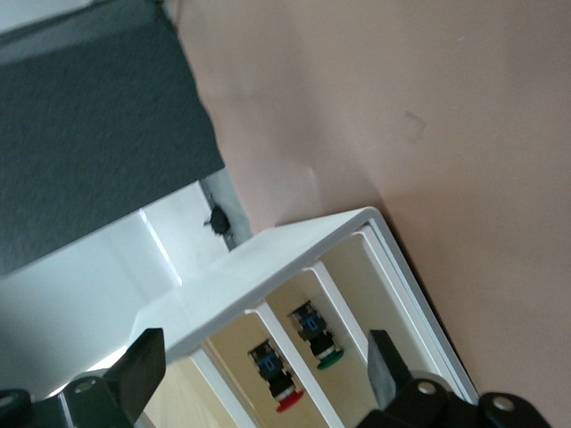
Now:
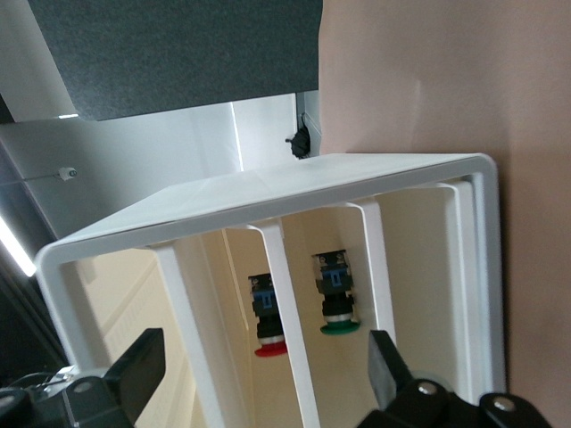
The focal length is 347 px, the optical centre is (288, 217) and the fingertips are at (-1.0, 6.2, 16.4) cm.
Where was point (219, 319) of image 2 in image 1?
[242, 394]
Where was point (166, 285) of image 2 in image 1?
[205, 378]
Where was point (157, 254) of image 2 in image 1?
[192, 358]
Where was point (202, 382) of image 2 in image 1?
out of view
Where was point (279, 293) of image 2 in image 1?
[284, 348]
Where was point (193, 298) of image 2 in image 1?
[227, 381]
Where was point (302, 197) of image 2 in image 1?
[275, 276]
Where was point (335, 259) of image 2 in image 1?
[305, 311]
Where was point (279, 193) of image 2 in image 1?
[258, 279]
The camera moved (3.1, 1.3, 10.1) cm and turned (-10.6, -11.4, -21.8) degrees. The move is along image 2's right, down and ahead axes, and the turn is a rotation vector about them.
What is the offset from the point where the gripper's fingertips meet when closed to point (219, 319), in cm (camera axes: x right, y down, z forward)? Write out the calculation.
Match in image 1: (242, 394)
Lens distortion: small
With the camera's turn undone = (242, 394) rotated by (10.6, 11.4, 21.8) degrees = (265, 304)
Shift in x = 265 - 219 = 46 px
Pixels from centre = 265 - 288 = -23 px
Depth = (focal length × move right - pixels from centre × move ahead) / shift = (347 × 3.1 - (-23) × 10.1) / 46 = (1075.7 - (-232.3)) / 46 = 1308 / 46 = 28.4 cm
Right of the camera = (x - centre x) × depth / focal length = (219 - 288) × 28.4 / 347 = -5.6 cm
Down from the camera = (y - centre y) × depth / focal length = (319 - 217) × 28.4 / 347 = 8.3 cm
From the fingertips = (right, down, depth) - fingertips = (-5.6, 8.3, 28.4) - (-1.0, 6.2, 16.4) = (-4.6, 2.1, 12.0) cm
Between the fingers? no
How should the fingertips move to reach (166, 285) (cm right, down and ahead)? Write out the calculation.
Match in image 1: (205, 378)
Lens distortion: small
With the camera's turn undone = (205, 378) rotated by (10.6, 11.4, 21.8) degrees = (240, 277)
Shift in x = 240 - 166 = 74 px
Pixels from centre = 240 - 288 = -48 px
Depth = (focal length × move right - pixels from centre × move ahead) / shift = (347 × 3.1 - (-48) × 10.1) / 74 = (1075.7 - (-484.8)) / 74 = 1560.5 / 74 = 21.1 cm
Right of the camera = (x - centre x) × depth / focal length = (166 - 288) × 21.1 / 347 = -7.4 cm
Down from the camera = (y - centre y) × depth / focal length = (285 - 217) × 21.1 / 347 = 4.1 cm
From the fingertips = (right, down, depth) - fingertips = (-7.4, 4.1, 21.1) - (-1.0, 6.2, 16.4) = (-6.4, -2.1, 4.7) cm
Between the fingers? no
